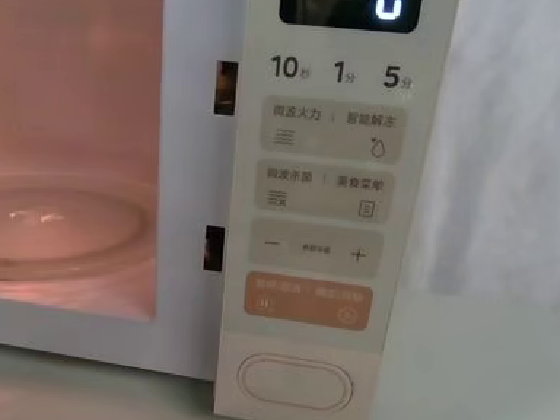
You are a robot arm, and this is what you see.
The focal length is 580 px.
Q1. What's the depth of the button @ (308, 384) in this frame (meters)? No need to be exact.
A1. Roughly 0.29 m.

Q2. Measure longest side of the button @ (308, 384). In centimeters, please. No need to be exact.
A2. 6 cm or so.

